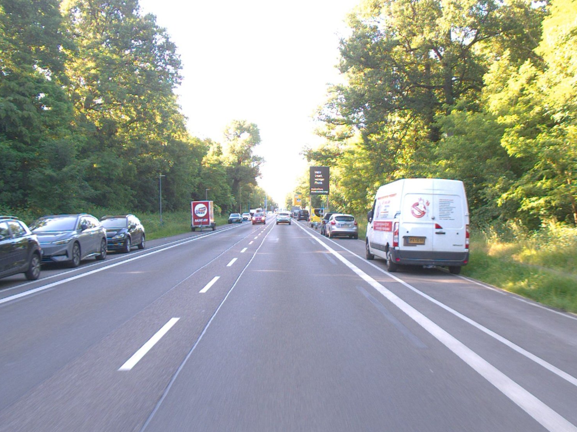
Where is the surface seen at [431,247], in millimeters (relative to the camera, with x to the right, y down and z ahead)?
(3706, 784, 16204)

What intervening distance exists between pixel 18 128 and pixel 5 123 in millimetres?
811

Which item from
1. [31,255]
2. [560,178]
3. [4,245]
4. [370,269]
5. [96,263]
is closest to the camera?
[4,245]

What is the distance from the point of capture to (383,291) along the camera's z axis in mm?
12484

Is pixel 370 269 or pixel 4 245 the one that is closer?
pixel 4 245

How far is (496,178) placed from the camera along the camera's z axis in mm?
28793

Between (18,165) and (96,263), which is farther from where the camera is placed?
(18,165)

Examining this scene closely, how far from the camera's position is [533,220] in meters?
27.2

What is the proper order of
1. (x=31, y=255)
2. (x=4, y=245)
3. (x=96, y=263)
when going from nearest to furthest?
(x=4, y=245) → (x=31, y=255) → (x=96, y=263)

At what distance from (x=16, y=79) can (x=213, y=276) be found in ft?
96.7

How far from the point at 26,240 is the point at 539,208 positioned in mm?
19525

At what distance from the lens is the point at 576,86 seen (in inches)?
1237

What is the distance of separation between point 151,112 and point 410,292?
45386 mm

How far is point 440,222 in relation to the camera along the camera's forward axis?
16.2 m

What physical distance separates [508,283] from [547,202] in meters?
14.8

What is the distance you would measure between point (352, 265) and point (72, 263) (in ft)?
27.2

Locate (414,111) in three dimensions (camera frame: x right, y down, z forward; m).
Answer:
(9.57, -7.51, 47.12)

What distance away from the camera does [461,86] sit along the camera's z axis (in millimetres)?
47392

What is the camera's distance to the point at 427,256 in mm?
16145

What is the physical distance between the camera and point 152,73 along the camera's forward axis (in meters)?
52.5

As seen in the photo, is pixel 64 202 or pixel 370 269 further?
pixel 64 202

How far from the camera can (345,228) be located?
37702 millimetres

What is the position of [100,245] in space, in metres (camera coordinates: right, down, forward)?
(-6.33, 0.93, 21.27)
